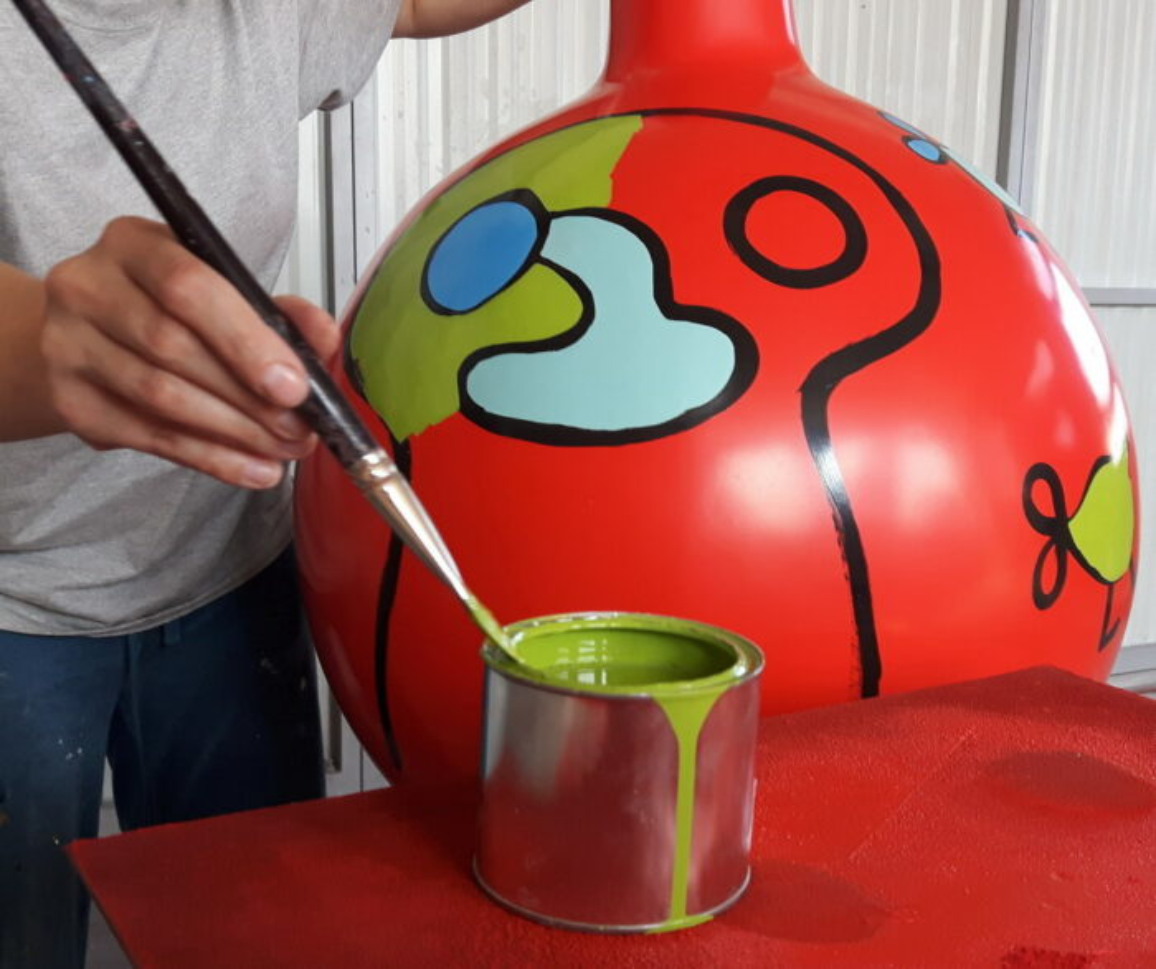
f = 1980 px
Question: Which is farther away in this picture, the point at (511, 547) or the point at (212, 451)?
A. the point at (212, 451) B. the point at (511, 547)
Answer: B

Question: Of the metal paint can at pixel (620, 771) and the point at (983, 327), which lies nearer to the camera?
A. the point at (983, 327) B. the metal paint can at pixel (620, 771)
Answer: B

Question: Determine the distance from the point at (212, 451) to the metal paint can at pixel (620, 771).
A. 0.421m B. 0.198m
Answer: B

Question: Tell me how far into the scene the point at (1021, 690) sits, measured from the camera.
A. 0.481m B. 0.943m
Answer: B

